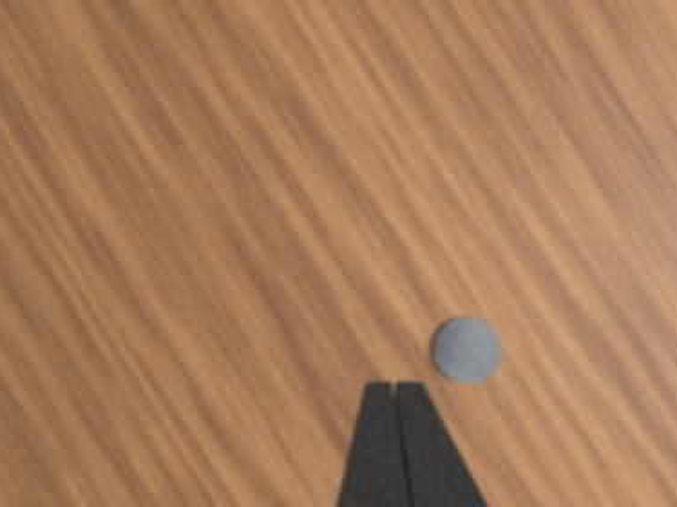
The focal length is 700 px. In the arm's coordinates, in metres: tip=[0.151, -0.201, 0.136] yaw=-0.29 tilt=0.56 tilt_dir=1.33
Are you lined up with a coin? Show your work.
Coin: at (467, 350)
Spot straight below the gripper: (379, 307)
Error right in the image ~ 0.032 m
Error up in the image ~ -0.016 m
Image right, in the arm's axes = (cos(yaw), sin(yaw)) = (cos(-0.29), sin(-0.29)) = (0.958, -0.286)
Image up, in the arm's axes = (-sin(yaw), cos(yaw)) = (0.286, 0.958)
Move = error right * image right + error up * image up = 0.032 * (0.958, -0.286) + (-0.016) * (0.286, 0.958) = (0.026, -0.024) m
New position = tip + move = (0.151, -0.201) + (0.026, -0.024) = (0.177, -0.225) m
Distance to move = sqrt(0.026**2 + (-0.024)**2) = 0.035 m
Lined up (within 0.02 m)? 0.035 >= 0.02, so no
